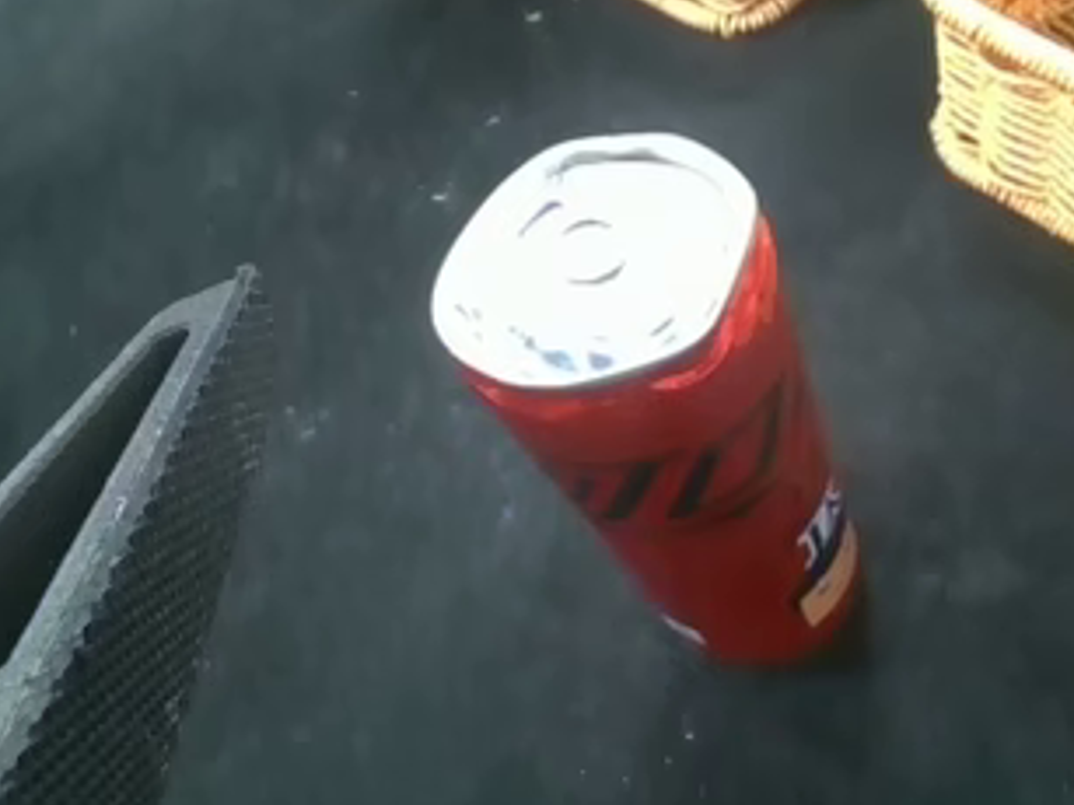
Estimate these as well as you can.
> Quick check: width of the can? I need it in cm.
5 cm
